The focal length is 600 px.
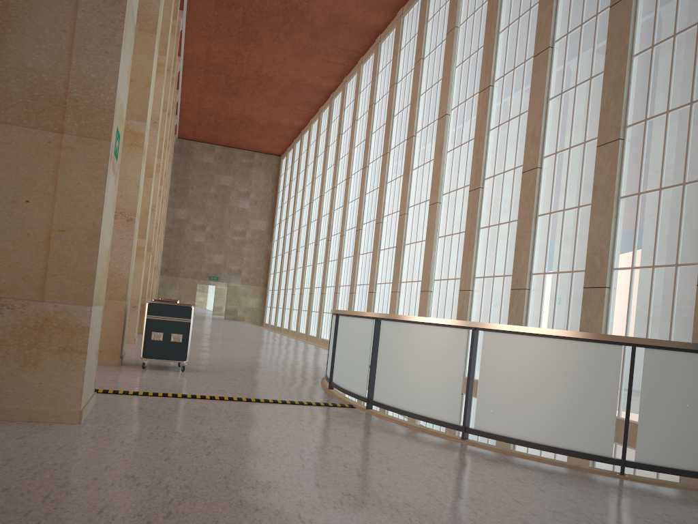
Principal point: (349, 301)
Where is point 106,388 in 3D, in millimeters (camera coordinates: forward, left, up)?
(10326, 4148, -1488)

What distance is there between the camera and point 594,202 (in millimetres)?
14748

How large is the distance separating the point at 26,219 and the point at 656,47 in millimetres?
13338

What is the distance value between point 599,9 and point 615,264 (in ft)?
22.5

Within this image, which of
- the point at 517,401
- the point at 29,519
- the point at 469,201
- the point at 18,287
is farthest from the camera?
the point at 469,201

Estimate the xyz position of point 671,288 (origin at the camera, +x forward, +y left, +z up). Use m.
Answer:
(12.42, -6.63, 0.26)

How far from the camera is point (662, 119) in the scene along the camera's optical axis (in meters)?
13.1

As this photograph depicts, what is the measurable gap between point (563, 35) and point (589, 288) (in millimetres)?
7513

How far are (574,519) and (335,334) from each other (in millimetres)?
8081

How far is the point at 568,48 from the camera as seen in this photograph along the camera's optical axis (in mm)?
16701

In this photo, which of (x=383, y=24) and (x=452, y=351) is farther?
(x=383, y=24)

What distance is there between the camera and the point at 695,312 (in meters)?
11.6

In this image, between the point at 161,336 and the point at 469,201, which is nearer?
the point at 161,336

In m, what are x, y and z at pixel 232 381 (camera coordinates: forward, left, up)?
(12.94, 2.51, -1.72)

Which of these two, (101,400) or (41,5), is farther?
(101,400)

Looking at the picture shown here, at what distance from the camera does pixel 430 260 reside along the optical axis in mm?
23714

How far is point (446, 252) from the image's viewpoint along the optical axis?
74.7 ft

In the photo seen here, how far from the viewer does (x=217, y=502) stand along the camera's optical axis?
505 cm

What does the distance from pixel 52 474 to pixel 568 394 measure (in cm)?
615

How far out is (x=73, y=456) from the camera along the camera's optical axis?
19.6ft

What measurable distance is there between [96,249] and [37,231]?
0.69 metres

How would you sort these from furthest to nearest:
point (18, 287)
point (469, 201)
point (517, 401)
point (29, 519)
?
point (469, 201) → point (517, 401) → point (18, 287) → point (29, 519)

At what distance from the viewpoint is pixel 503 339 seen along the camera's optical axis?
8.62 meters
